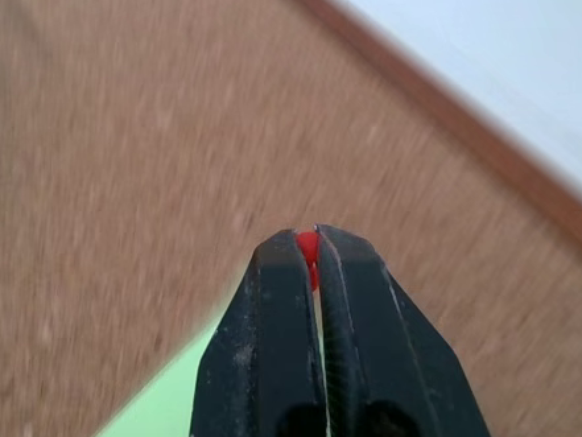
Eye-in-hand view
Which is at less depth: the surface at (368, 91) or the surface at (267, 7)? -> surface at (368, 91)
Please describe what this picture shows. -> The picture shows a dark two-jawed gripper with something small and red between its tips, above a blurred, speckled brown surface with a bright green area at the bottom and a pale area beyond a reddish-brown strip at the upper right.
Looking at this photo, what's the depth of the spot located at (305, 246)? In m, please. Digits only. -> 0.094
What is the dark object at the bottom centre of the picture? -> A pair of gripper jaws
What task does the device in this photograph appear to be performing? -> Holding a small object
